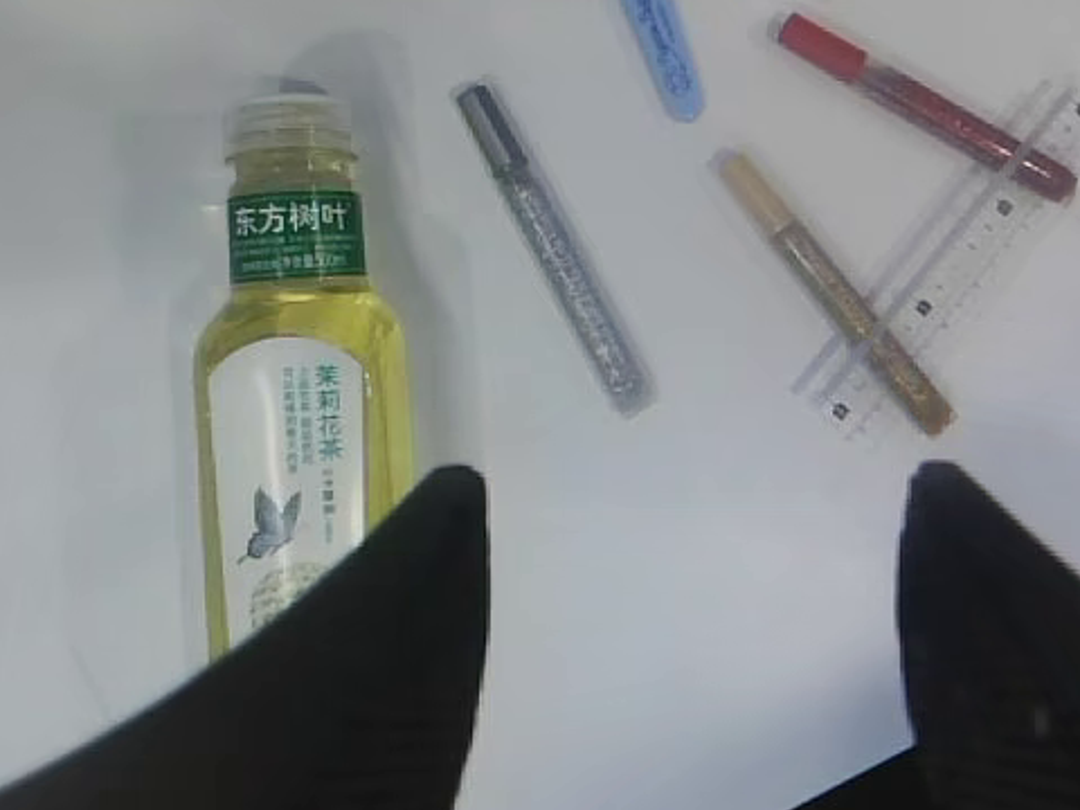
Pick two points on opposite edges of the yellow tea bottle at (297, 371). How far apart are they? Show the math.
Real span ≈ 6.4 cm
Opposite edges: (195, 376), (408, 366)
Apparent span = √((408 - 195)² + (376 - 366)²) = 213 px
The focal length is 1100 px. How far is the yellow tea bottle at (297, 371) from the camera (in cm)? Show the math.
Depth = focal length · real span / apparent span = 1100 · 6.4 / 213 = 33.1 cm
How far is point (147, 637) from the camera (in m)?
0.377
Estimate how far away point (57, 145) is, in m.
0.380
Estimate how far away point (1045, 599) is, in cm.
8.8
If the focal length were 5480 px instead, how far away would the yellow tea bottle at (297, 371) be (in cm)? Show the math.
Depth = focal length · real span / apparent span = 5480 · 6.4 / 213 = 164.7 cm
